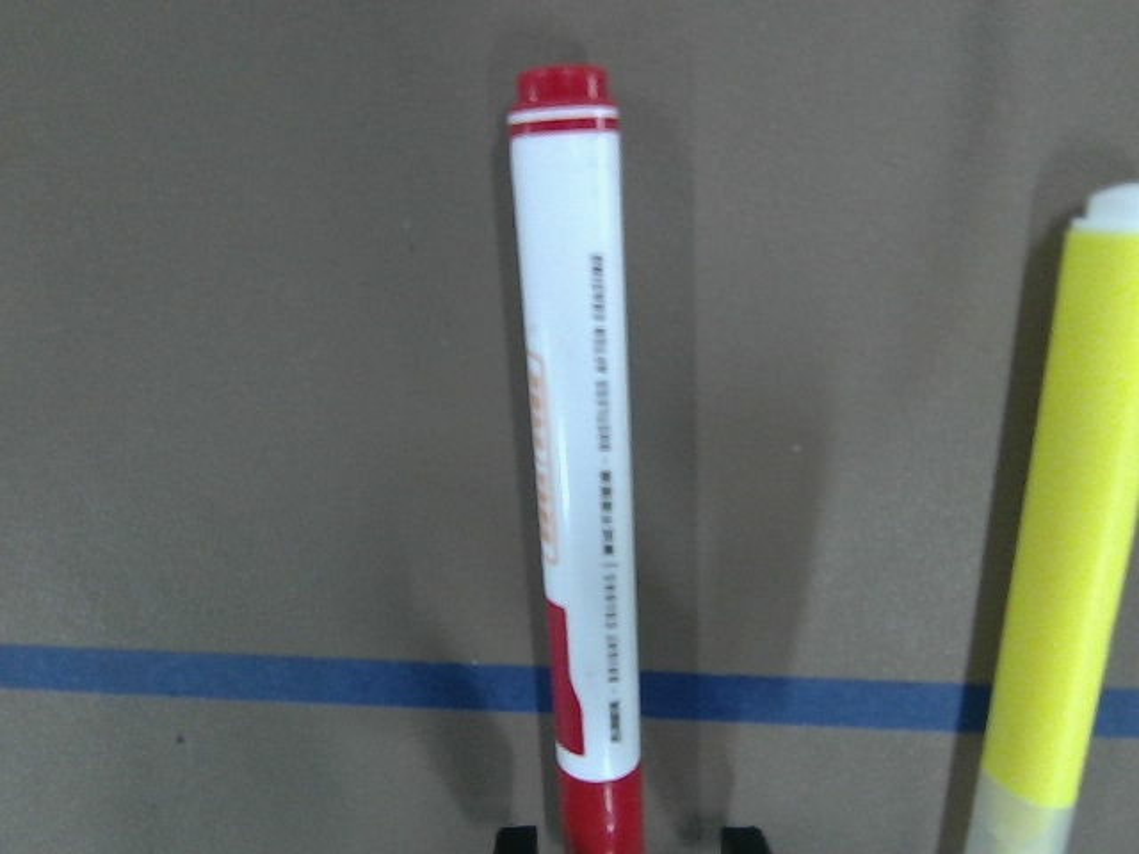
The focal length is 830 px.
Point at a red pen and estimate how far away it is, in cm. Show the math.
Location: (581, 483)
Edges: (535, 463), (631, 456)
Apparent size = √((631 − 535)² + (463 − 456)²) = 96 px
Real size ≈ 1.5 cm
Distance from the camera = focal length × real size / apparent size = 830 × 1.5 / 96 = 13.0 cm
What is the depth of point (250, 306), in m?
0.137
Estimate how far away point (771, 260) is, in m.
0.128
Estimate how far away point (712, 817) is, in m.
0.160
